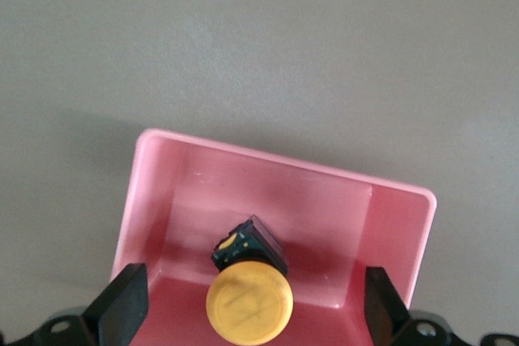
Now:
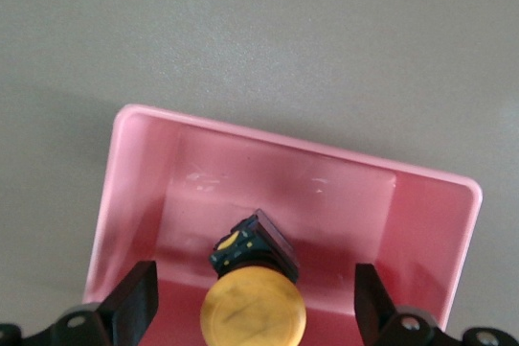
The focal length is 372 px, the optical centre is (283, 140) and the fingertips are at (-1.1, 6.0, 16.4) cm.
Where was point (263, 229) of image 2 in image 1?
[257, 232]
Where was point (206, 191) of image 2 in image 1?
[207, 198]
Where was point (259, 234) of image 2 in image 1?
[253, 236]
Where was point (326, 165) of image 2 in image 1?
[311, 177]
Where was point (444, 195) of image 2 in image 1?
[408, 202]
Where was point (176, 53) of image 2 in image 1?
[182, 79]
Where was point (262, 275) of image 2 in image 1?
[257, 268]
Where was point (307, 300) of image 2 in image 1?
[295, 293]
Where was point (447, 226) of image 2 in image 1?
[410, 228]
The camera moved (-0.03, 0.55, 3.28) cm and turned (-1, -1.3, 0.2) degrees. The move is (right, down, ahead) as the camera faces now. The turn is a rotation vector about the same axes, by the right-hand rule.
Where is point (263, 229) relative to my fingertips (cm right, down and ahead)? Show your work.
In image 1: (257, 232)
Lens distortion: small
Corrected for the turn = (257, 232) rotated by (1, 1.3, -0.2) degrees = (266, 225)
Parallax in y = 225 - 229 = -4 px, too small to triangulate
Depth ~ 18.5 cm
Right of the camera = (x - centre x) * depth / focal length = (263 - 283) * 18.5 / 372 = -1.0 cm
Down from the camera = (y - centre y) * depth / focal length = (229 - 140) * 18.5 / 372 = 4.4 cm
From the fingertips = (right, down, depth) - fingertips = (-1.0, 4.4, 18.5) - (-1.1, 6.0, 16.4) = (0.1, -1.6, 2.1) cm
Is that point where the fingertips would close? no
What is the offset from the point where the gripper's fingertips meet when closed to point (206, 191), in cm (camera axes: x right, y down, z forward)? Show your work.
In image 1: (207, 198)
Lens distortion: small
Corrected for the turn = (207, 198) rotated by (1, 1.3, -0.2) degrees = (216, 191)
Parallax in x = 216 - 206 = 10 px
Pixels from centre = 216 - 283 = -67 px
Depth = (focal length * move right - pixels from centre * move ahead) / parallax = (372 * (-0.03) - (-67) * 3.28) / 10 = (-11.16 - (-219.76)) / 10 = 208.6 / 10 = 20.9 cm
Right of the camera = (x - centre x) * depth / focal length = (206 - 283) * 20.9 / 372 = -4.3 cm
Down from the camera = (y - centre y) * depth / focal length = (191 - 140) * 20.9 / 372 = 2.9 cm
From the fingertips = (right, down, depth) - fingertips = (-4.3, 2.9, 20.9) - (-1.1, 6.0, 16.4) = (-3.2, -3.1, 4.5) cm
Is that point where the fingertips would close? no
